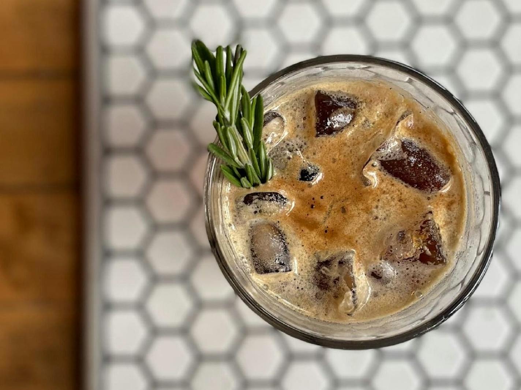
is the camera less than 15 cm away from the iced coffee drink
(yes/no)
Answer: No
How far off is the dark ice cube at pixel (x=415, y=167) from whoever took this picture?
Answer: 25.2 cm
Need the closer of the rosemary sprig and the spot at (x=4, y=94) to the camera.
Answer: The rosemary sprig
